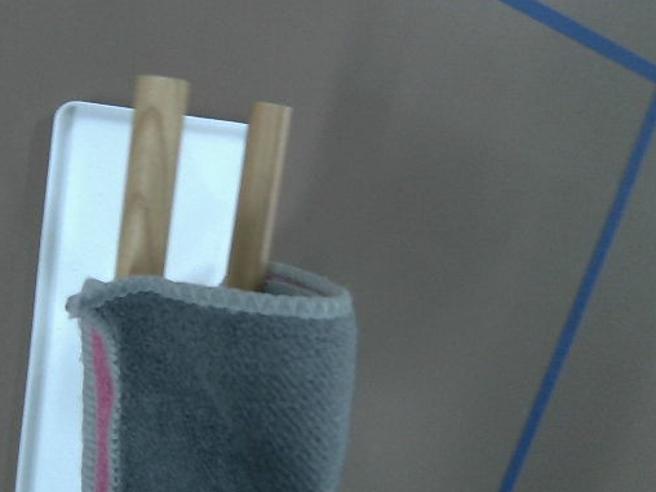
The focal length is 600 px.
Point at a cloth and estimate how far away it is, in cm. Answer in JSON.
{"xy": [217, 386], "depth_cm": 13.0}
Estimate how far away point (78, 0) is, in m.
0.270
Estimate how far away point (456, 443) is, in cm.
33.8
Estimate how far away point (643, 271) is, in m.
0.353
